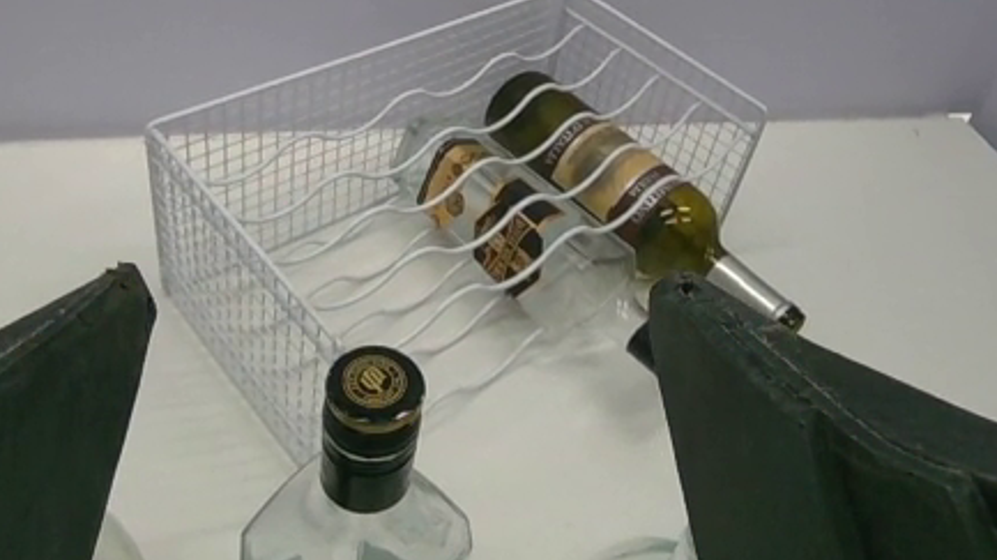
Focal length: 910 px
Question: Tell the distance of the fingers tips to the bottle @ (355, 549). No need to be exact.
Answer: Looks like 0.17 meters.

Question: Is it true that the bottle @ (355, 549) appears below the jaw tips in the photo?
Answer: Yes.

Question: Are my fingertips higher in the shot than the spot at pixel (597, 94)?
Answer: No.

